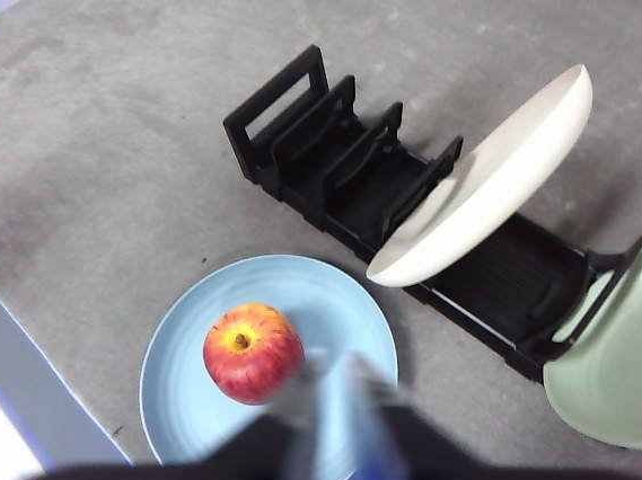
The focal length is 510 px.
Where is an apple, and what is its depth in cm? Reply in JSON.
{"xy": [253, 352], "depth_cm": 35.2}
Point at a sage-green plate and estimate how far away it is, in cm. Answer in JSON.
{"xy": [616, 388], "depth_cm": 34.4}
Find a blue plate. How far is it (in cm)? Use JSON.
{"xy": [187, 416], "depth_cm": 40.0}
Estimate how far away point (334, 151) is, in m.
0.502
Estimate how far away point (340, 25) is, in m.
0.600
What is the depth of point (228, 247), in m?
0.475
